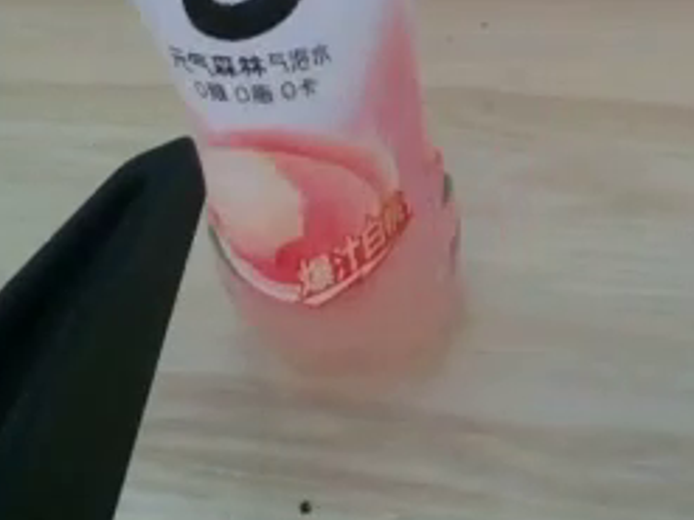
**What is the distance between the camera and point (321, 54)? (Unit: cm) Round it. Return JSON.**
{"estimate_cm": 18}

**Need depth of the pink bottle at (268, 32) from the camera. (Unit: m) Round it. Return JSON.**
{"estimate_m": 0.17}

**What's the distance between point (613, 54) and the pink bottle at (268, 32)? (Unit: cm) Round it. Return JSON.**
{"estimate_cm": 21}

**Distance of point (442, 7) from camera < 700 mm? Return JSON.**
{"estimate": true}

